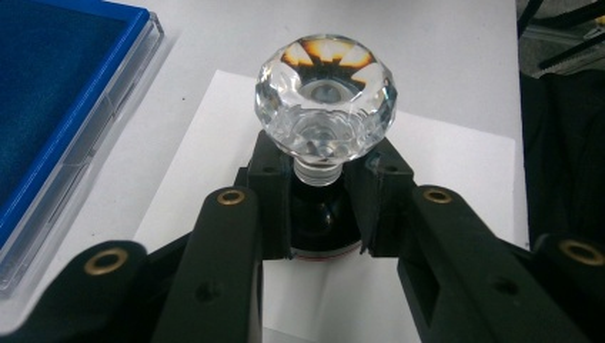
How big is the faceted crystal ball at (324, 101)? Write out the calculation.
Real size ≈ 3.6 cm
Edge pixels: (280, 49), (367, 151)
Size in pixels = √((367 - 280)² + (151 - 49)²) = 134 px
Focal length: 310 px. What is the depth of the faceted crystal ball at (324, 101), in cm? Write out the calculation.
Depth = focal length × real size / size in pixels = 310 × 3.6 / 134 = 8.3 cm
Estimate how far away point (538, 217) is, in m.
0.20
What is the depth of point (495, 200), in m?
0.13
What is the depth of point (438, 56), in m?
0.16
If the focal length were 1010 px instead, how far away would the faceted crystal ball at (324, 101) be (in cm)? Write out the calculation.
Depth = focal length × real size / size in pixels = 1010 × 3.6 / 134 = 27.1 cm
